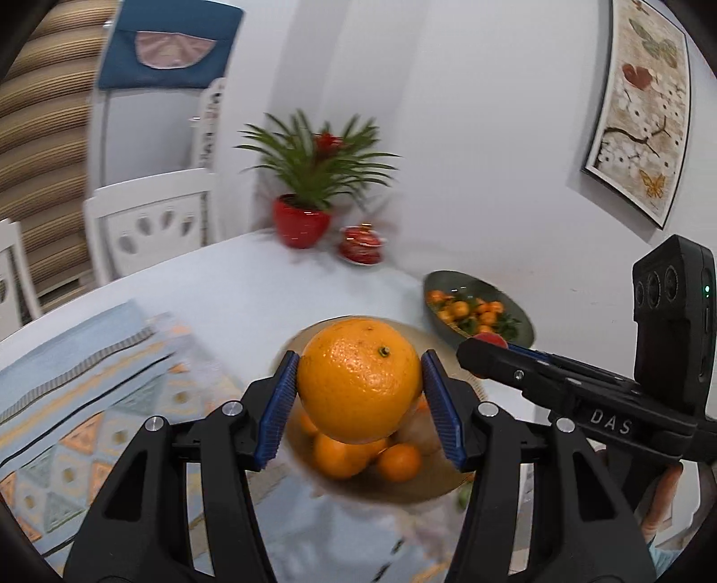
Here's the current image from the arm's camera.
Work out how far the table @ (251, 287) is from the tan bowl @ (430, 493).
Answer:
That's roughly 0.458 m.
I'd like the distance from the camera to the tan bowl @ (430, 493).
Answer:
0.213 m from the camera.
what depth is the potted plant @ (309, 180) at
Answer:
Depth: 0.592 m.
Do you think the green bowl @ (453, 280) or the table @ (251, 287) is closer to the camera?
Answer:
Looks like the table.
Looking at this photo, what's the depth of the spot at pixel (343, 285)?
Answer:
0.605 m, roughly.
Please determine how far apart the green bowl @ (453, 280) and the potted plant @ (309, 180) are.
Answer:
approx 0.405 m
